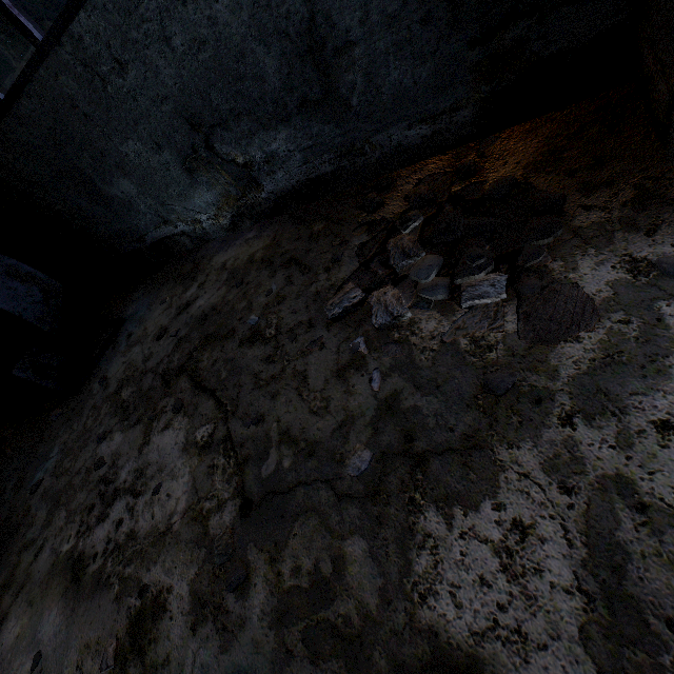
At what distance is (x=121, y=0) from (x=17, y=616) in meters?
5.52

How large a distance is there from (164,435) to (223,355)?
0.94 meters

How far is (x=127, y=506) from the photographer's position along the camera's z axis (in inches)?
118

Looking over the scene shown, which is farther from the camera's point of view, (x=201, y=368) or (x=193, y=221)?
(x=193, y=221)

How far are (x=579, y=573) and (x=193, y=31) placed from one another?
4.76m

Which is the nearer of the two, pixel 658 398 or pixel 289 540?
pixel 658 398

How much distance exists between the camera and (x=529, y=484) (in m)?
1.61

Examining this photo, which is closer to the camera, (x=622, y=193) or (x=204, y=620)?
(x=204, y=620)

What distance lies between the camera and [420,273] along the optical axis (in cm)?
254

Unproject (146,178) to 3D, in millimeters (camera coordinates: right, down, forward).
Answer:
(-2668, -2225, 4730)

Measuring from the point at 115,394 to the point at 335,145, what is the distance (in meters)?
4.03

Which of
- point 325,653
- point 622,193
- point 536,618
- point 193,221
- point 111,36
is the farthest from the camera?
point 193,221

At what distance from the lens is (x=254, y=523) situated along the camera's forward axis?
2.25 metres

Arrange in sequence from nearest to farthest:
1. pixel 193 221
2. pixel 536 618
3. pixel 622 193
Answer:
1. pixel 536 618
2. pixel 622 193
3. pixel 193 221

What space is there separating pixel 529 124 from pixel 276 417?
343 cm

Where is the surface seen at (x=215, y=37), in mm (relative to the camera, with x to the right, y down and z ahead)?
(-1123, -2766, 3111)

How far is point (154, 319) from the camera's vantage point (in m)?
4.96

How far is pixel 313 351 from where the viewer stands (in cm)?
288

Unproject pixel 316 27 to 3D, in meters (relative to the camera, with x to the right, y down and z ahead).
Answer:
(-0.18, -2.64, 2.88)

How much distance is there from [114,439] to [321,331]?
2.70 m

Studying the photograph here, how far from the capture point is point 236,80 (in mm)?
3383

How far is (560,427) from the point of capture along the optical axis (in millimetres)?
1673

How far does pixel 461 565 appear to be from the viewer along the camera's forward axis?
157 centimetres
